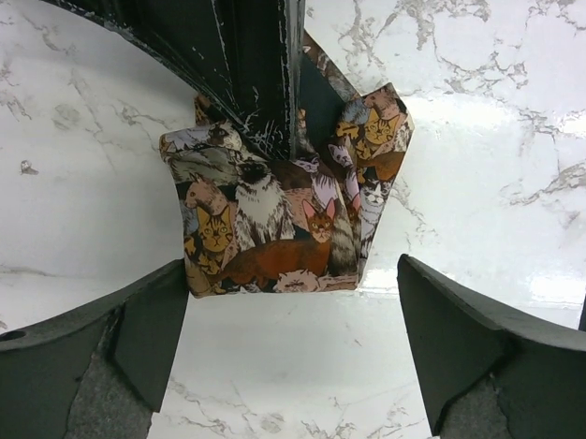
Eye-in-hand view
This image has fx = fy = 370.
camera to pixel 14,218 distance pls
Looks like 185 mm.
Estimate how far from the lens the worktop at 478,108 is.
The worktop at 478,108 sits about 183 mm away.
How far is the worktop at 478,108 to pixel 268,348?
Straight line: 167 mm.
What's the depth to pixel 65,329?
About 80 mm.
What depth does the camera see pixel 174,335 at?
Maybe 131 mm.
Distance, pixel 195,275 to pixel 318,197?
Approximately 58 mm.
